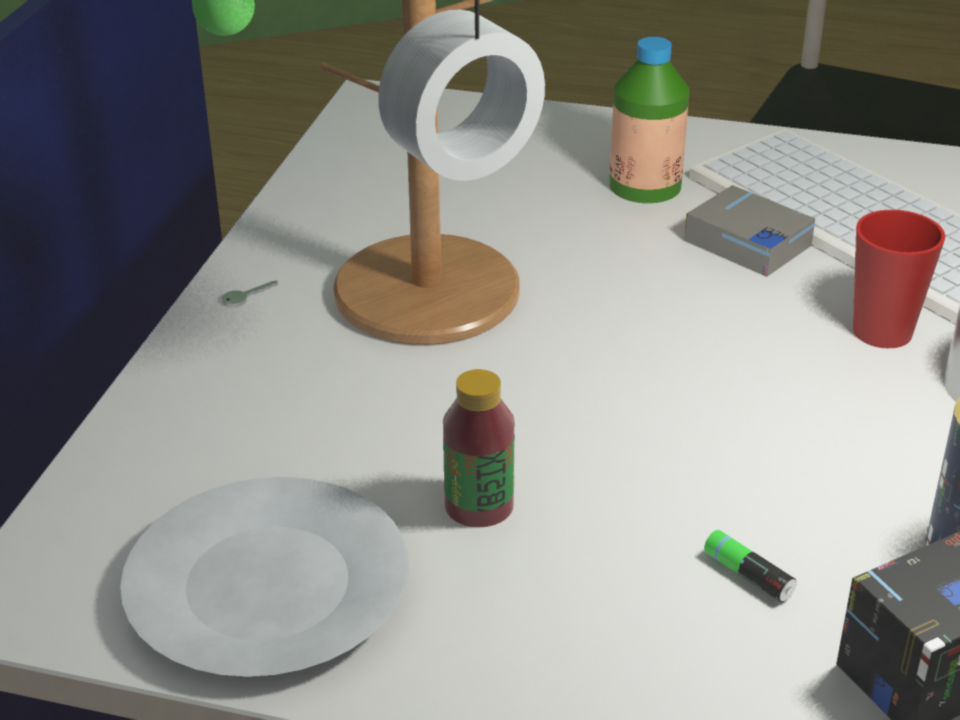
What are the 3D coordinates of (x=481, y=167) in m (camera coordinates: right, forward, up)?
(0.001, 1.069, 0.134)

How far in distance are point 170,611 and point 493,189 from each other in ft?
1.989

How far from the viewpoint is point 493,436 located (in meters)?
1.029

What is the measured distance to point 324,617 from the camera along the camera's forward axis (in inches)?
39.22

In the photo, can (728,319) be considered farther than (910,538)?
Yes

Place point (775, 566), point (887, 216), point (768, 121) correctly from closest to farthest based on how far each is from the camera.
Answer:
point (775, 566)
point (887, 216)
point (768, 121)

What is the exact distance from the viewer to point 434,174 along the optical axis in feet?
4.057

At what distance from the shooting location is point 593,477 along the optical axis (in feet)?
3.658

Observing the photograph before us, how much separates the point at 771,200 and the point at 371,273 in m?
0.378

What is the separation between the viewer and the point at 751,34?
12.473 ft

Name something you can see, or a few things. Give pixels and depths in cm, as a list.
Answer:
- key (242,296): 130.4 cm
- cup (893,274): 119.5 cm

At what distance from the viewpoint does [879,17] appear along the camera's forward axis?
388.2 cm

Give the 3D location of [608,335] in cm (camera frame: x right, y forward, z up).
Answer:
(10.5, 126.1, 2.0)

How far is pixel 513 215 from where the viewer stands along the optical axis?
1.420m

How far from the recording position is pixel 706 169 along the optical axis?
1460 millimetres

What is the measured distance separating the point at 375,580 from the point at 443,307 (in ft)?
1.054

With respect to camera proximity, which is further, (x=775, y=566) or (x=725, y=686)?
(x=775, y=566)

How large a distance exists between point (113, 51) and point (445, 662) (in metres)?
0.804
